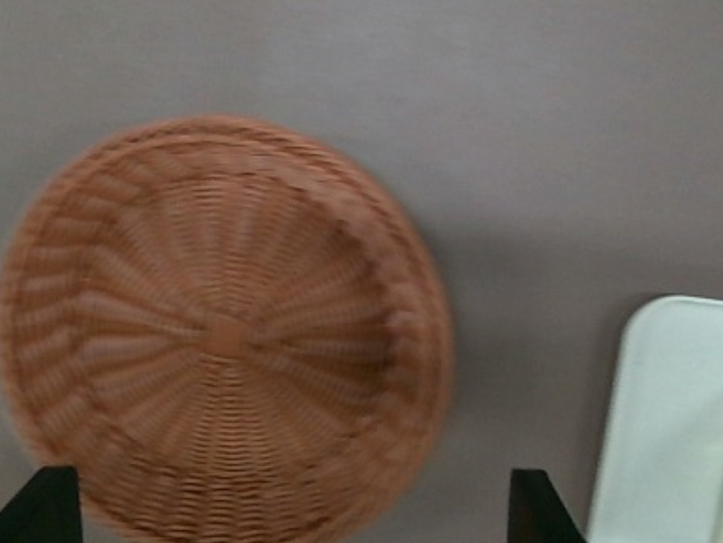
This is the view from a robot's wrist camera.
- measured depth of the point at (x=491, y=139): 47.6 cm.
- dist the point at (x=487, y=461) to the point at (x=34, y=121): 39.2 cm.
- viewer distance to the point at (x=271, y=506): 50.4 cm.
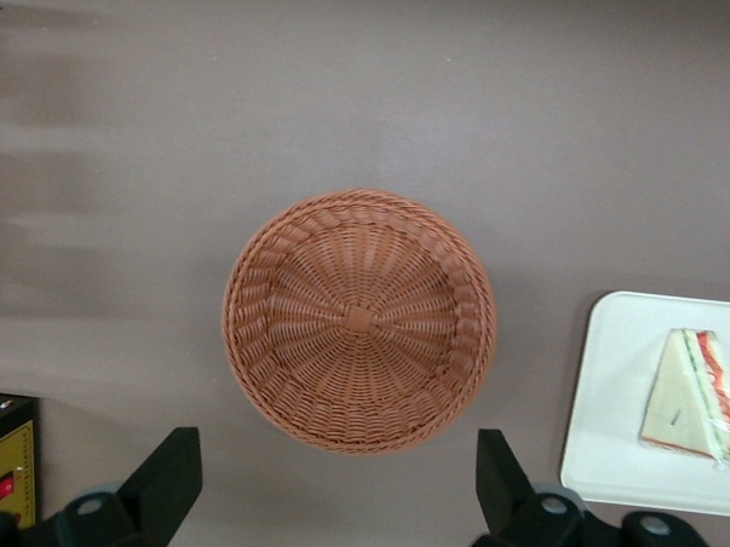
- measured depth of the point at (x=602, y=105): 50.3 cm.
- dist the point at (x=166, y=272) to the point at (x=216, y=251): 6.7 cm.
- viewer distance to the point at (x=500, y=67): 50.4 cm.
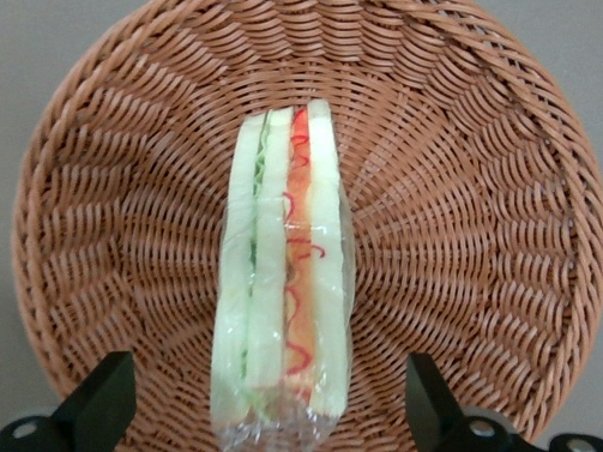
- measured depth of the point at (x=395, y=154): 25.4 cm.
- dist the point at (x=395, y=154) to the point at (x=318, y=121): 5.9 cm.
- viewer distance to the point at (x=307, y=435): 16.2 cm.
